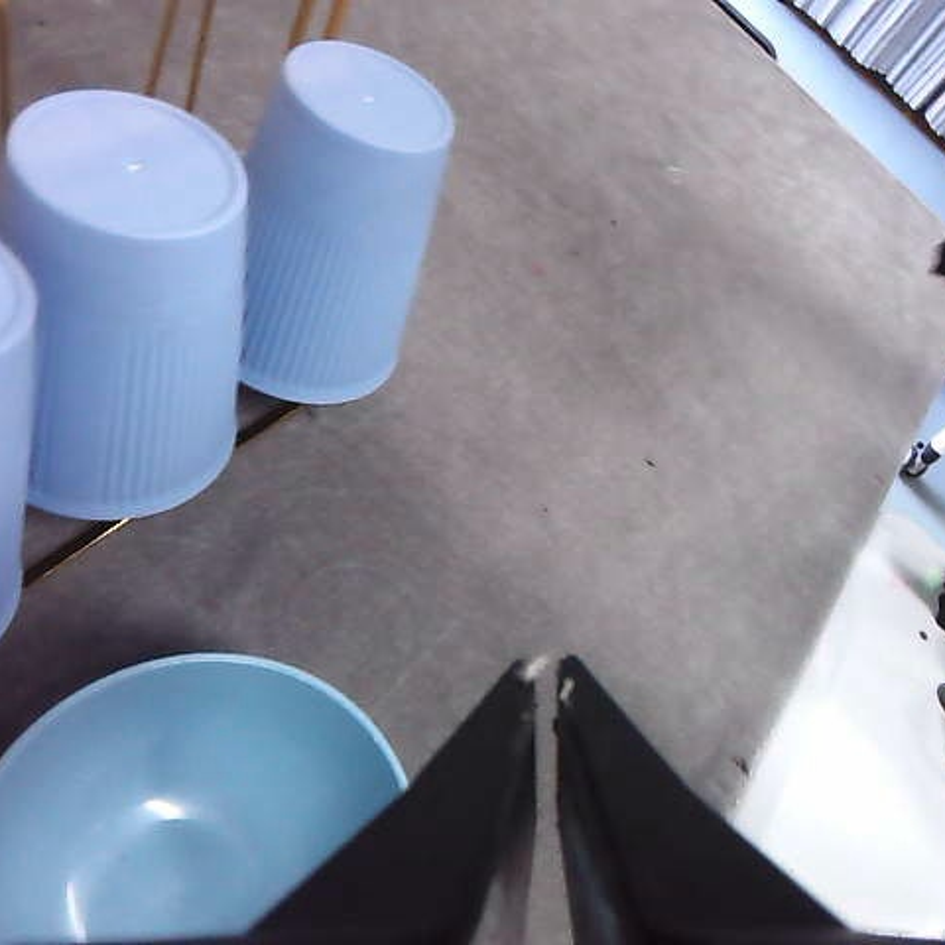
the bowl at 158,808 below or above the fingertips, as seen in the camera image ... Below
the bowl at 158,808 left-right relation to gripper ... Left
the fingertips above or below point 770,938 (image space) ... Above
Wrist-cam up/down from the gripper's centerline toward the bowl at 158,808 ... Down
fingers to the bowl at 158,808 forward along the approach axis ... 0.122 meters
